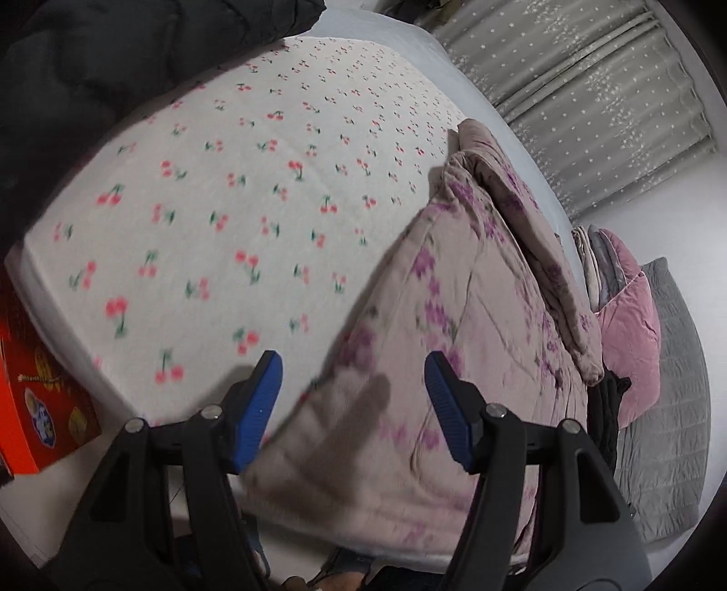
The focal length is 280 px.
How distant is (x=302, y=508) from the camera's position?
9.9 centimetres

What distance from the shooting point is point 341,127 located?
9.37 inches

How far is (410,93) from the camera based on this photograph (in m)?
0.391

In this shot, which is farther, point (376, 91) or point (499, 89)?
point (499, 89)

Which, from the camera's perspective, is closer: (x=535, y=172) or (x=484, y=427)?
(x=484, y=427)

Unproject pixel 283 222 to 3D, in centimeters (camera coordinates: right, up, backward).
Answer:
(-4.3, 4.1, -16.8)

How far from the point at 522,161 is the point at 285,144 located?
1027 mm

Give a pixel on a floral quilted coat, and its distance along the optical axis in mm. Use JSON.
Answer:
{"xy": [477, 328], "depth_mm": 207}

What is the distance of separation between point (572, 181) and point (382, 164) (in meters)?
2.588

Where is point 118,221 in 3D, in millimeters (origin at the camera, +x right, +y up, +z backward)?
(-123, 35, -106)

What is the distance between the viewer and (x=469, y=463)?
0.062 m

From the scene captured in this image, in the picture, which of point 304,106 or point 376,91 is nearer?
point 304,106

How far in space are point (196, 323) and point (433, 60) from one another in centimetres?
105.4

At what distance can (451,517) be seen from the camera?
13.6 cm

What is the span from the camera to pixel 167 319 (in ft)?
0.365

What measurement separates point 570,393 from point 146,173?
0.574 m

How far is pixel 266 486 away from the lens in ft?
0.331

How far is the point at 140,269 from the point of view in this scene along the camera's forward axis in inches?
4.29

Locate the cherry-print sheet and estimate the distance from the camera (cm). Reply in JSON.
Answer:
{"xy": [236, 191], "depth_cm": 15.5}
